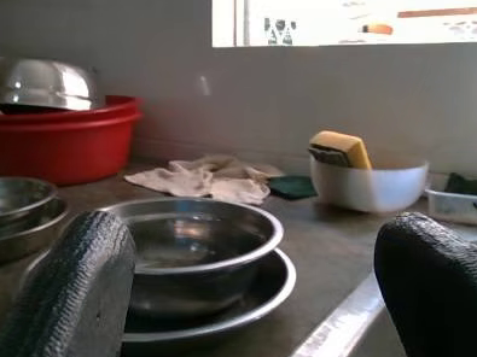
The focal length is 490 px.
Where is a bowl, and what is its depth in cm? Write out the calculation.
Location: (385, 188)
Endpoints: (313, 182), (424, 182)
Size in pixels = 424 − 313 = 111 px
Physical size ≈ 12.2 cm
Distance from the camera = focal length × physical size / size in pixels = 490 × 12.2 / 111 = 53.9 cm
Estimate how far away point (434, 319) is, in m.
0.079
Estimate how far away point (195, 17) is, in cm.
79.5
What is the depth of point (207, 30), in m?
0.786
